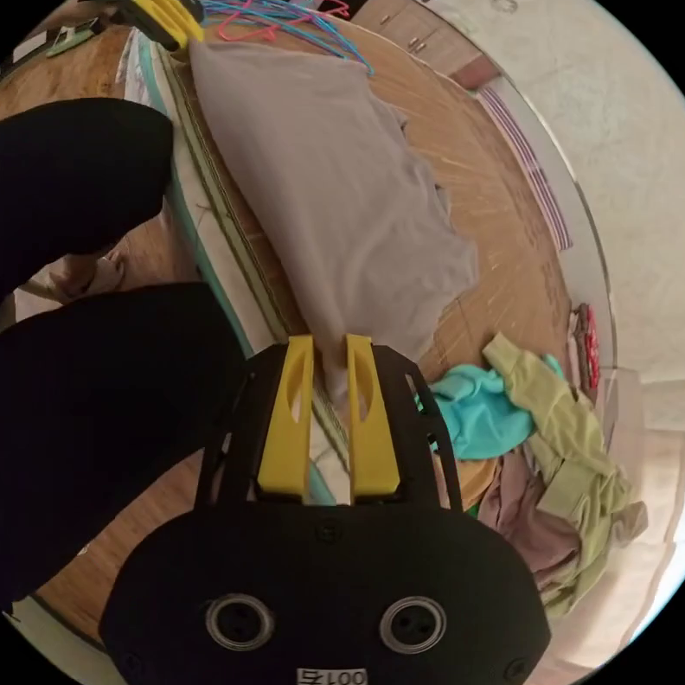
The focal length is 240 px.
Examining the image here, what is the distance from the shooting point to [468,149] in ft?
1.823

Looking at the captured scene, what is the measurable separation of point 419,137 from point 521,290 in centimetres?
49.0

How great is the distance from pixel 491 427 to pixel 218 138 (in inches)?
18.25

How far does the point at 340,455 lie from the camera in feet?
0.696

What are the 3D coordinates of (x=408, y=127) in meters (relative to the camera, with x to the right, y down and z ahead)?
(0.140, -0.424, 0.364)

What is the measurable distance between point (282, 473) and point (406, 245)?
0.258 metres

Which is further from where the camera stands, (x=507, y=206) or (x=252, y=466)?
(x=507, y=206)

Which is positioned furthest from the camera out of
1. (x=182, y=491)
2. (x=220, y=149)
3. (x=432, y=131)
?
(x=182, y=491)

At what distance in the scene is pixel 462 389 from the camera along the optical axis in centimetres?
25.4

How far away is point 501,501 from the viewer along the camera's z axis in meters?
0.282

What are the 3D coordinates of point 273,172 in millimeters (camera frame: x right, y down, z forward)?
(-55, -141, 168)

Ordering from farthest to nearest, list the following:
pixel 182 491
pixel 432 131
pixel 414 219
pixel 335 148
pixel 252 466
pixel 182 491 > pixel 432 131 > pixel 414 219 > pixel 335 148 > pixel 252 466

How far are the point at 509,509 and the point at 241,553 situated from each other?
45.3cm

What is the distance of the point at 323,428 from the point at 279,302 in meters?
0.114

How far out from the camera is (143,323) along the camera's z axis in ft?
0.436

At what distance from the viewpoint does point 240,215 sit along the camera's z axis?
176mm

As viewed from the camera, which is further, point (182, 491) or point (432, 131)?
point (182, 491)

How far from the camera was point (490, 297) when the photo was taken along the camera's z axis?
17.25 inches

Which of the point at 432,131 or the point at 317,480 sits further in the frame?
the point at 432,131

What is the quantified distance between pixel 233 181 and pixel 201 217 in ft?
0.160

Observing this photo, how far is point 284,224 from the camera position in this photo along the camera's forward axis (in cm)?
17.3

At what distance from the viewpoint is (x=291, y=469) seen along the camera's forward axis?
0.204 feet

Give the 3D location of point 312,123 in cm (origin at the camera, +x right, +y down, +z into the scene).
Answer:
(-2.8, -24.1, 20.2)
